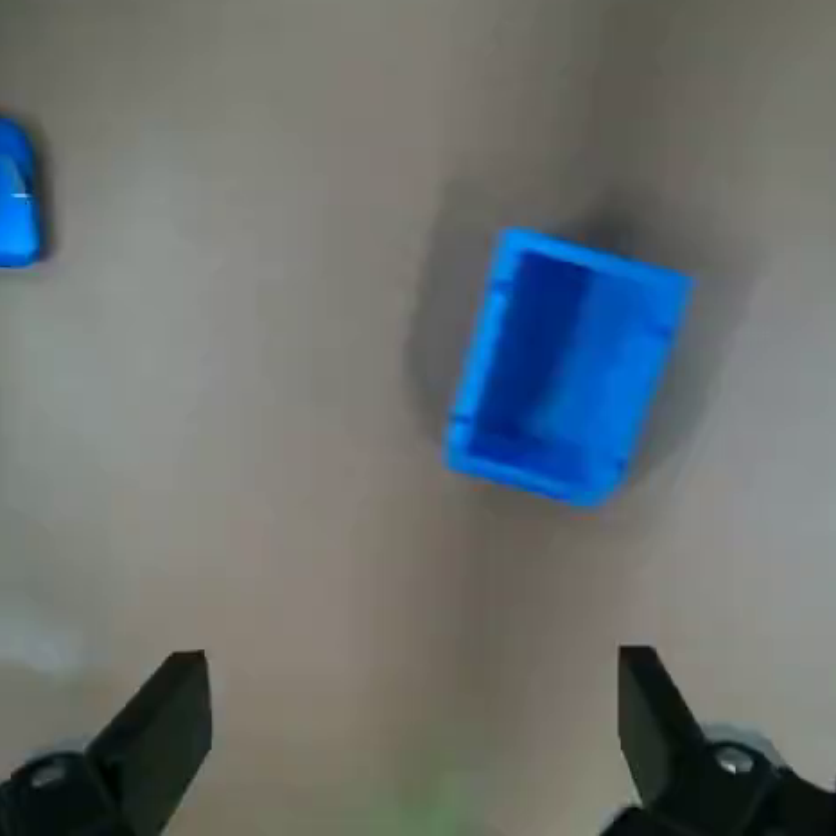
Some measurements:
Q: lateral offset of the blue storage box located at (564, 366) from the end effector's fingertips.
0.084 meters right
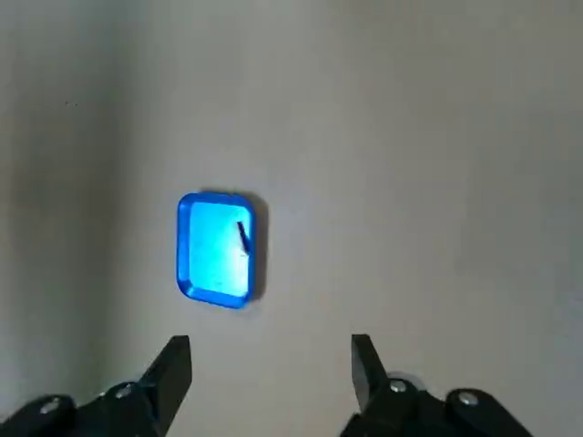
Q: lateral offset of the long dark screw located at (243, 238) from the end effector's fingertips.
0.038 meters left
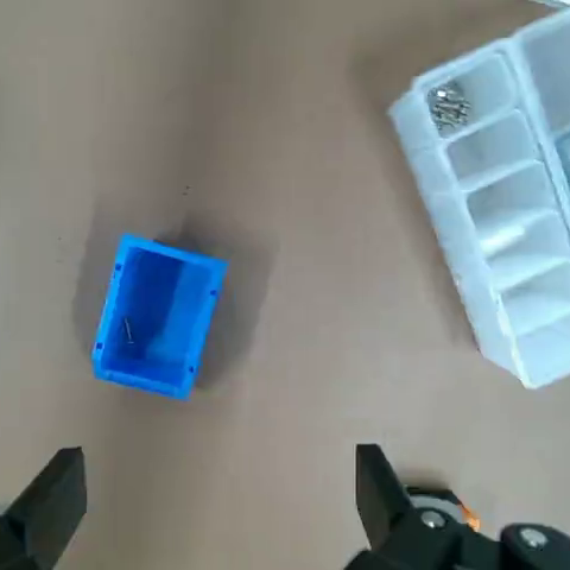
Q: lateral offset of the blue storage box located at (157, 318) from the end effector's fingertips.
0.107 meters left
